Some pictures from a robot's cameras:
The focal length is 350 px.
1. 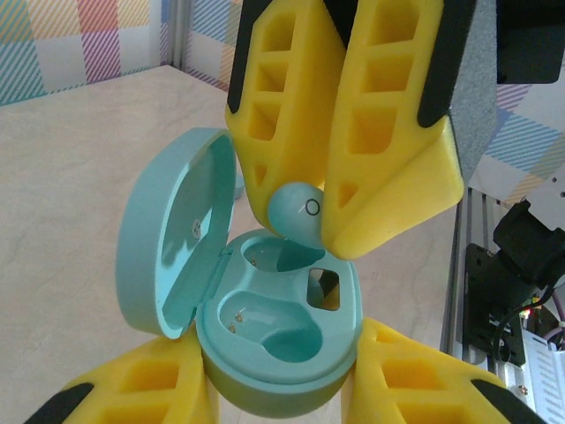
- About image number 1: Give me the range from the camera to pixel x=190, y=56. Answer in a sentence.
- From the lens, pixel x=190, y=56 is about 86.0 cm away.
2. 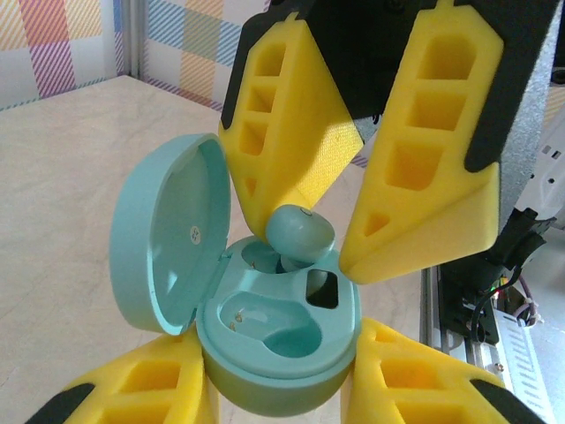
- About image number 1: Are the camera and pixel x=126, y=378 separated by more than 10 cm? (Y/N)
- N
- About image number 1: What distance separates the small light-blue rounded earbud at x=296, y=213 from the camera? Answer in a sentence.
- Measured from the camera, the small light-blue rounded earbud at x=296, y=213 is 8.6 cm away.
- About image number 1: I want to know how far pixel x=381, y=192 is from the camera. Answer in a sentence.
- The camera is separated from pixel x=381, y=192 by 7.4 cm.
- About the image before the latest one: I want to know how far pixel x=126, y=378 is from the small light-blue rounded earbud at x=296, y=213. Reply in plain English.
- Straight-line distance, pixel x=126, y=378 to the small light-blue rounded earbud at x=296, y=213: 5.0 cm.
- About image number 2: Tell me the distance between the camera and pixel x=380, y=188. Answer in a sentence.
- Pixel x=380, y=188 has a depth from the camera of 7.6 cm.
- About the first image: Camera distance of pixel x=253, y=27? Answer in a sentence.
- From where the picture was taken, pixel x=253, y=27 is about 9.7 cm away.
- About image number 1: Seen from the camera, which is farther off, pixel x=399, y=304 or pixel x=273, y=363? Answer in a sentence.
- Looking at pixel x=399, y=304 and pixel x=273, y=363, the one further back is pixel x=399, y=304.
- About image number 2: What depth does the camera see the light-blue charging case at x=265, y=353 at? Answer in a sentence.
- The depth of the light-blue charging case at x=265, y=353 is 6.9 cm.
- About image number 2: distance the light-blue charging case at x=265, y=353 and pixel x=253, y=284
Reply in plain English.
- Straight-line distance, the light-blue charging case at x=265, y=353 to pixel x=253, y=284: 2.2 cm.
